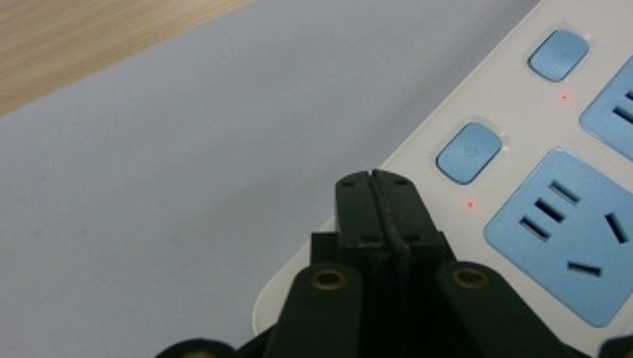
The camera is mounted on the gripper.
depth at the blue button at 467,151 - 116 millimeters
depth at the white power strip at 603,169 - 109 millimeters
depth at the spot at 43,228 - 161 millimeters
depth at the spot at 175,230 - 153 millimeters
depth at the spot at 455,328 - 63 millimeters
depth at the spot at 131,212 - 158 millimeters
